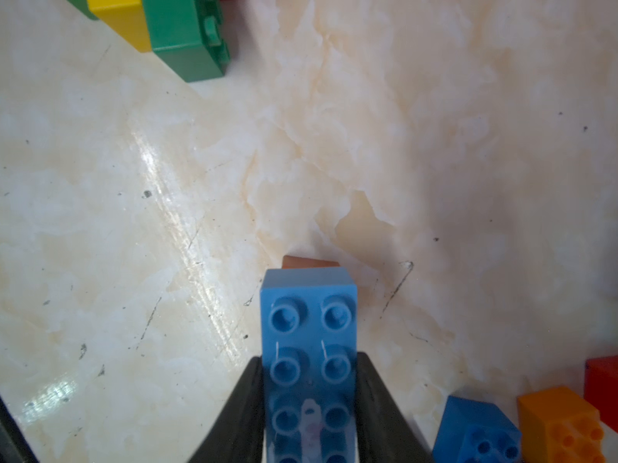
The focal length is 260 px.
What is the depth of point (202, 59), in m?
0.110
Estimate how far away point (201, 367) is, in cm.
14.6
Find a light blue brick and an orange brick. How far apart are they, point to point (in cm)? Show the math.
Light blue brick: pixel (308, 298), depth ≈ 8.3 cm
Orange brick: pixel (289, 259), depth ≈ 14.1 cm
Gap in the image plane ≈ 1.1 cm
Depth gap = 14.1 − 8.3 = 5.8 cm
Distance = √(gap in the image plane² + depth gap²) = √(1.1² + 5.8²) = 5.9 cm
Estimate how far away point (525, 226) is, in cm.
14.9
